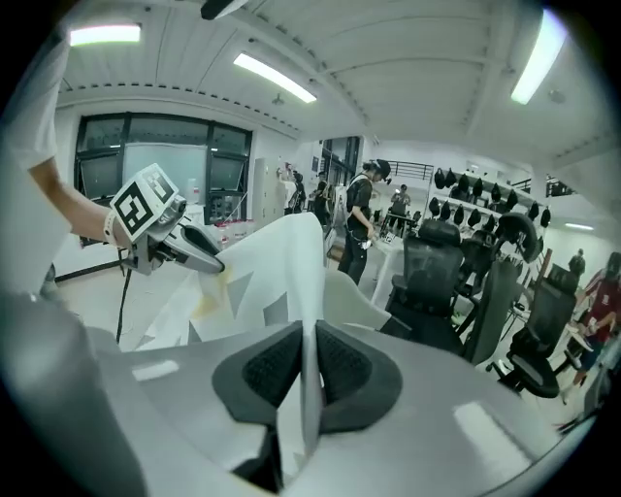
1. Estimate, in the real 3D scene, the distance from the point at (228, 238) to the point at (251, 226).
Around 614 mm.
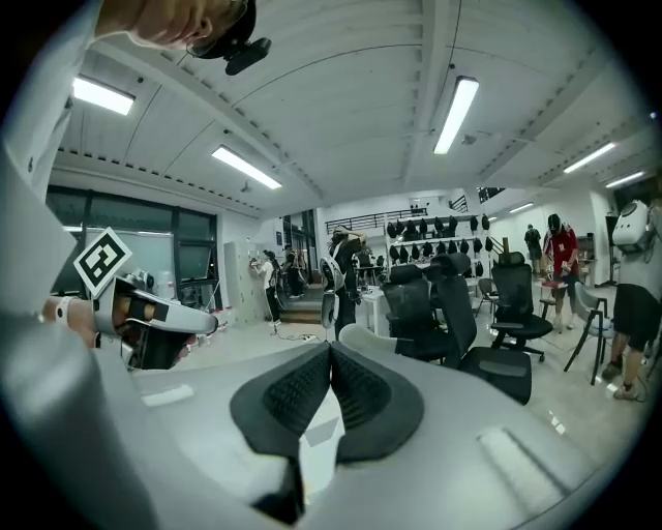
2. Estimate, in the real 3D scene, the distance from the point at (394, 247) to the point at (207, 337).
Around 3709 mm.
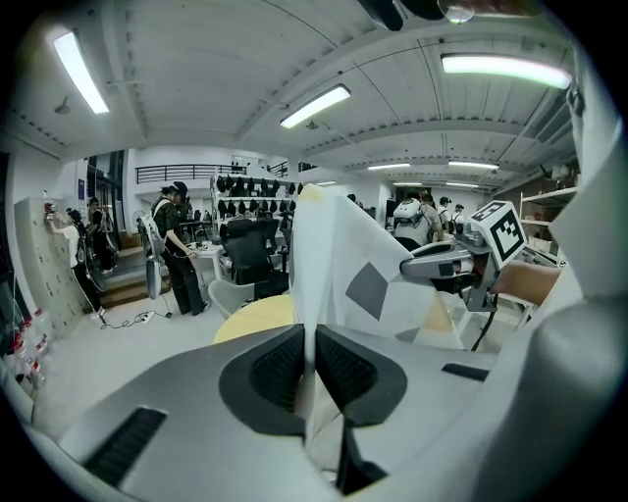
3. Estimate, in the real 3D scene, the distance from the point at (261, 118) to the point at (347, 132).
Around 1985 mm.
